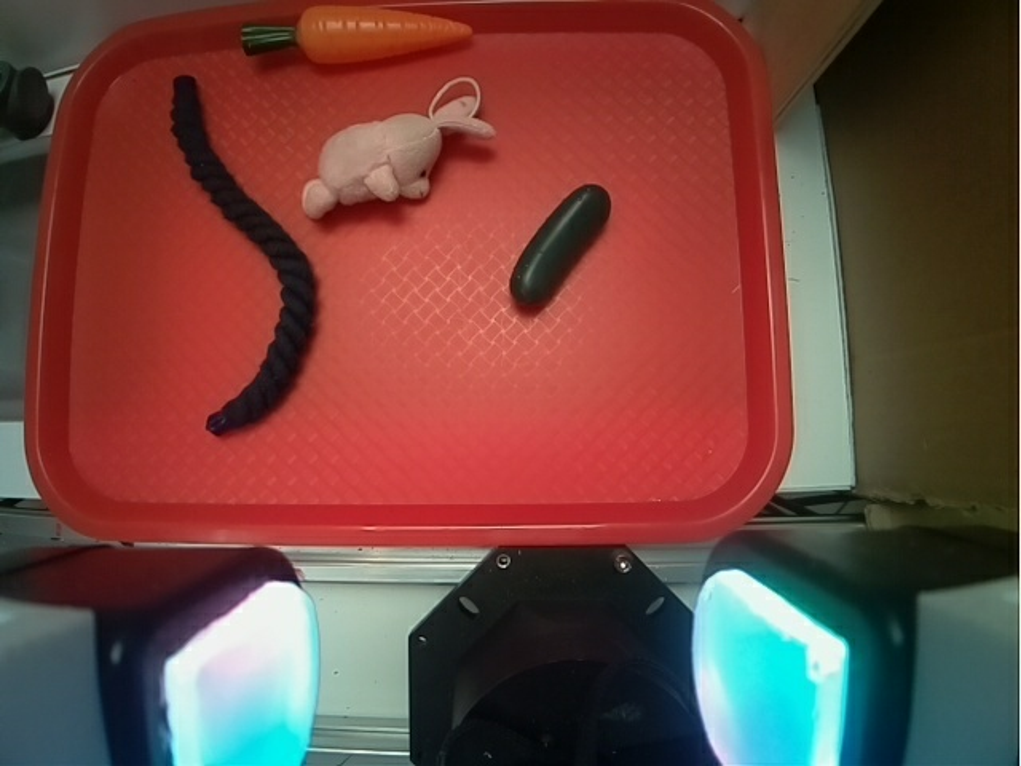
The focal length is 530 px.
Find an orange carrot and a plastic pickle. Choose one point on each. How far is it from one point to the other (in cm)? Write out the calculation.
Orange carrot: pixel (375, 32), depth ≈ 29.1 cm
Plastic pickle: pixel (559, 243), depth ≈ 27.2 cm
Difference in the image plane ≈ 16.4 cm
Depth difference = 29.1 - 27.2 = 1.9 cm
Straight-line distance = sqrt(difference in the image plane^2 + depth difference^2) = sqrt(16.4^2 + 1.9^2) = 16.5 cm
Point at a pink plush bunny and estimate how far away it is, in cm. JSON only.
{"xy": [385, 157], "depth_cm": 26.5}
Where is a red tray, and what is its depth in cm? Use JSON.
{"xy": [417, 463], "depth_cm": 28.8}
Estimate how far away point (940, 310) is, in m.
0.221
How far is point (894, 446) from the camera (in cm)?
25.3
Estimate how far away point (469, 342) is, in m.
0.292
